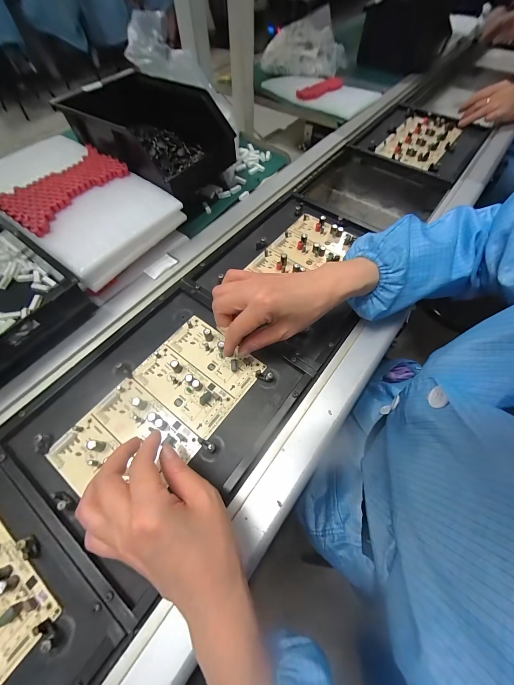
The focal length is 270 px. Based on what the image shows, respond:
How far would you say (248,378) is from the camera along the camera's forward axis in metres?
0.326

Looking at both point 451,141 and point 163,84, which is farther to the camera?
point 451,141

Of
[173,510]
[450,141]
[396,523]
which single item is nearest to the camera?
[173,510]

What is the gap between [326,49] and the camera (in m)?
0.867

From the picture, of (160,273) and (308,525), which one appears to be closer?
(160,273)

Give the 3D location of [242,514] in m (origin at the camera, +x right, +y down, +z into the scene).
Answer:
(-0.014, 0.162, 0.250)

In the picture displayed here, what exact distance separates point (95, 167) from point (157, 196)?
0.094m

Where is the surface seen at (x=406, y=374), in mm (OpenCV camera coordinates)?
(283, 61, 501)

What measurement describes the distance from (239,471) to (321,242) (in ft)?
1.210

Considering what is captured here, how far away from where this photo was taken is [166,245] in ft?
1.347

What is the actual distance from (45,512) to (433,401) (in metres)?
0.369

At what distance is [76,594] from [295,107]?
1.005 meters

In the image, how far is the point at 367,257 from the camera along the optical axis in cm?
29.6

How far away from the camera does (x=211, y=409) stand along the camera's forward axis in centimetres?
30.8

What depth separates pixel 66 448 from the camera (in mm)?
285

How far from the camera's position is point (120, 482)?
0.201m

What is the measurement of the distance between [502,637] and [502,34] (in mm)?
1795

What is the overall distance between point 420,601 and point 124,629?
0.738ft

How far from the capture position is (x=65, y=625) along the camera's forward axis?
220 millimetres

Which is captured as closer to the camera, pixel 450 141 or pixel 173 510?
pixel 173 510

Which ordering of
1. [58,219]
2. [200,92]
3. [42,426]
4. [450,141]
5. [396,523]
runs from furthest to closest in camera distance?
[450,141] > [200,92] > [58,219] > [42,426] > [396,523]

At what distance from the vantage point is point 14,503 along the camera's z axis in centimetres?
25.5

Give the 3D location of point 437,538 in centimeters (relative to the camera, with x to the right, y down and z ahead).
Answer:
(11.4, 12.5, 16.8)
